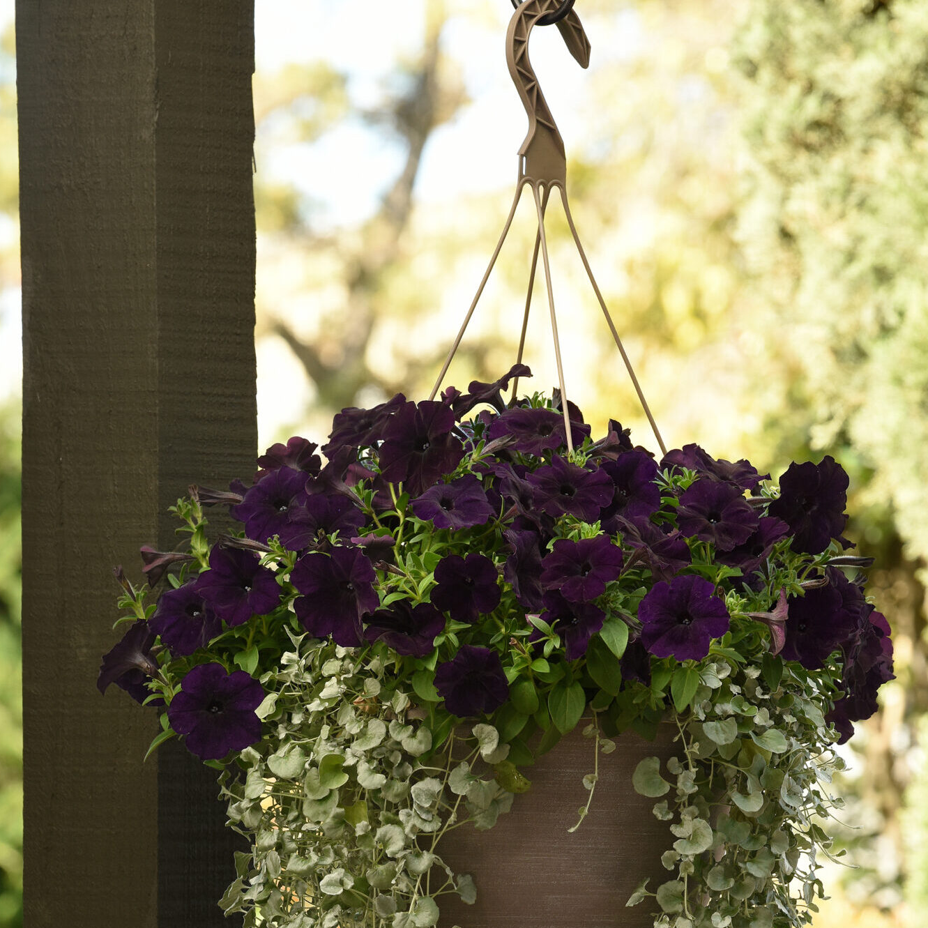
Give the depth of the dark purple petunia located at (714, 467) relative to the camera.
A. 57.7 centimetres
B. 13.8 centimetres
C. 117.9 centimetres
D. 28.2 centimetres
C
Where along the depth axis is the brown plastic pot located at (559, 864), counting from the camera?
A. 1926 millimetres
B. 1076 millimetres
B
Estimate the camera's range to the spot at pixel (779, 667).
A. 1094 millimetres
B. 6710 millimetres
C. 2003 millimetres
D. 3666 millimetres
A
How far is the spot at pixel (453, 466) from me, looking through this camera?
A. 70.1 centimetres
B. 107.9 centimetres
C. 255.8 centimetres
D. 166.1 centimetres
B
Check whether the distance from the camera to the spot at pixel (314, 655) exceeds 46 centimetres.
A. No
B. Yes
B
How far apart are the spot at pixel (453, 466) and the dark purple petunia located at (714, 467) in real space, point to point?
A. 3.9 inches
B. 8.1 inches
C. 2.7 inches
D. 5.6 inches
B
